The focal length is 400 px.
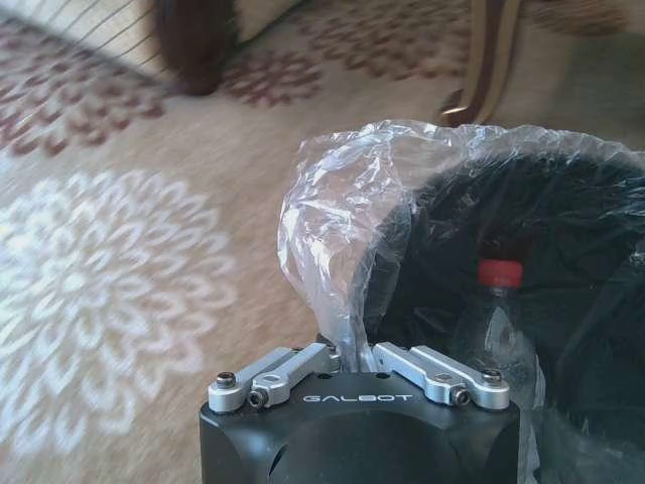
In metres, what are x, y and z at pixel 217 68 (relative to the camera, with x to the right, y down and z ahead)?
(-0.216, -0.362, 0.794)

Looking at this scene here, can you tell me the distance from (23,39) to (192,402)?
0.960m

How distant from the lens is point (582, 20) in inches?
40.78

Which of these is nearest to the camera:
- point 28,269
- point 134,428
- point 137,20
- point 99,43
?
point 134,428

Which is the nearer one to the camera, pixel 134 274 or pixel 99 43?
pixel 134 274

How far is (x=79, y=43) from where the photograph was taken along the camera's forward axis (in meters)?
0.776

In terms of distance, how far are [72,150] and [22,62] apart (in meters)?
0.344

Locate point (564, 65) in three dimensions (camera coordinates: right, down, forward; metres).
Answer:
(0.557, -0.425, 0.912)

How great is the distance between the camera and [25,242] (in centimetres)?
59.4

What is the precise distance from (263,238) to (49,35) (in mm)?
794

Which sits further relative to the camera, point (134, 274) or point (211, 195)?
point (211, 195)

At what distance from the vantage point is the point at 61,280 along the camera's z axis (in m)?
0.559

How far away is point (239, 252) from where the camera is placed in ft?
1.957

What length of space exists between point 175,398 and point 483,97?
65.8 cm

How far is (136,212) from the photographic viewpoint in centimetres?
63.3

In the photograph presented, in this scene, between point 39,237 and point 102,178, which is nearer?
point 39,237

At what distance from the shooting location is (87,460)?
0.435 meters

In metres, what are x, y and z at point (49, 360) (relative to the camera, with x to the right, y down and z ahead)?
(-0.345, 0.141, 0.495)

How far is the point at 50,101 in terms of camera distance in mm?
789

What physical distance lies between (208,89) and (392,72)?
40.3 centimetres

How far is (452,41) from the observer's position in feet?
3.161

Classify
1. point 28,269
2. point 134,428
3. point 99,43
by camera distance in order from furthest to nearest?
point 99,43 → point 28,269 → point 134,428

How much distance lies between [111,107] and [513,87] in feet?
2.752
